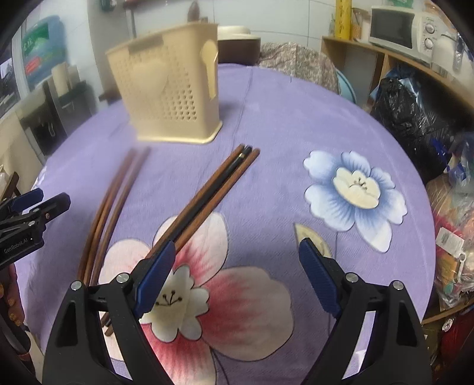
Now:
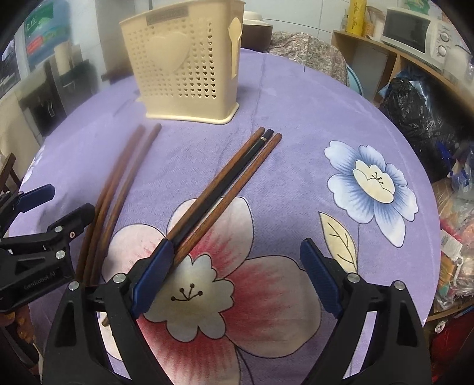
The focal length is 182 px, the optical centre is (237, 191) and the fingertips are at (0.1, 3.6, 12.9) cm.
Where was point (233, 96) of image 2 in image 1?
[215, 116]
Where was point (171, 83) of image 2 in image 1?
[155, 107]
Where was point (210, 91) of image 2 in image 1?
[191, 113]
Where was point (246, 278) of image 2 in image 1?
[220, 286]
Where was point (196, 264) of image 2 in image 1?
[177, 273]
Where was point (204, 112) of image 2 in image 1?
[188, 134]
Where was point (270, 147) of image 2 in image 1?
[247, 163]
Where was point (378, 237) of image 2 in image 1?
[358, 244]
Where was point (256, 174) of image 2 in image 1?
[233, 190]
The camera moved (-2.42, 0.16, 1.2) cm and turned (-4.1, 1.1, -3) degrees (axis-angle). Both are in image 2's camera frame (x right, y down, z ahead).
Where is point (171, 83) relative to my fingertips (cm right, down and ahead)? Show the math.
Match in image 1: (155, 107)
Lens distortion: large, but it mostly cancels out here
Corrected for the turn = (155, 107) rotated by (4.1, -1.1, 3) degrees = (153, 85)
Shift in x = 153 - 171 = -18 px
Pixels from centre = 153 - 237 = -84 px
Depth = (focal length * move right - pixels from centre * move ahead) / shift = (182 * (-2.42) - (-84) * 1.2) / (-18) = (-440.44 - (-100.8)) / (-18) = -339.64 / (-18) = 18.9 cm
Right of the camera ~ -8.3 cm
Down from the camera ~ -13.7 cm
From the fingertips = (right, down, depth) - fingertips = (-8.3, -13.7, 18.9) - (0.1, 3.6, 12.9) = (-8.4, -17.3, 6.0) cm
Is that point where the fingertips would close? no
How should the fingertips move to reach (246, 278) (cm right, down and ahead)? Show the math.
Match in image 1: (220, 286)
Lens distortion: too large to triangulate
Depth ~ 11.2 cm
Right of the camera ~ 0.7 cm
Down from the camera ~ 5.8 cm
From the fingertips = (right, down, depth) - fingertips = (0.7, 5.8, 11.2) - (0.1, 3.6, 12.9) = (0.6, 2.2, -1.7) cm
Is that point where the fingertips would close? maybe
